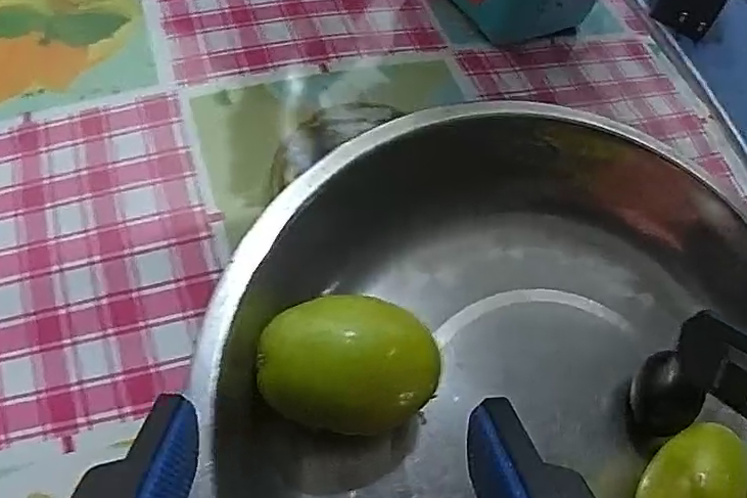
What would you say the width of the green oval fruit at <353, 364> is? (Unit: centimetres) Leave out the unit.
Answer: 5
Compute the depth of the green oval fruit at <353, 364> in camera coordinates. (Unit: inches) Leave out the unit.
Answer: 6
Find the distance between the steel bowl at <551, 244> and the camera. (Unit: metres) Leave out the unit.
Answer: 0.23
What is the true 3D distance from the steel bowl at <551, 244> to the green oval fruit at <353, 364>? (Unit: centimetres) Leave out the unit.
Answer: 11
